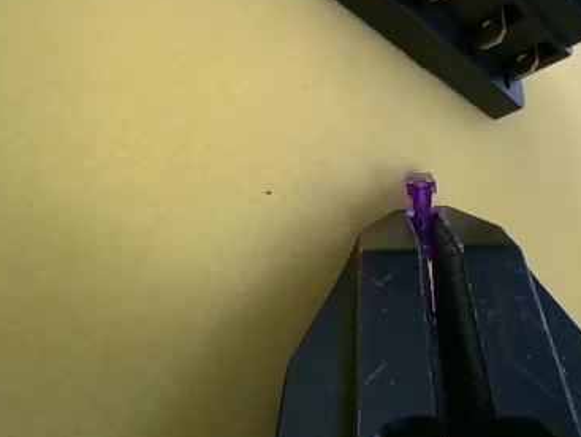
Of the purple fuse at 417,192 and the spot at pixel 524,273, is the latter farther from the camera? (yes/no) No
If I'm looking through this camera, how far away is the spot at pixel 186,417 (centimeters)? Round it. 7 cm
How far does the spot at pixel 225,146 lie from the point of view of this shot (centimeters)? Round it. 8 cm
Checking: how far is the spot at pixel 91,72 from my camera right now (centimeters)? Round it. 7 cm
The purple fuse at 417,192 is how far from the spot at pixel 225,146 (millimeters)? 36 mm
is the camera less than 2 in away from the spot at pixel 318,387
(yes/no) No
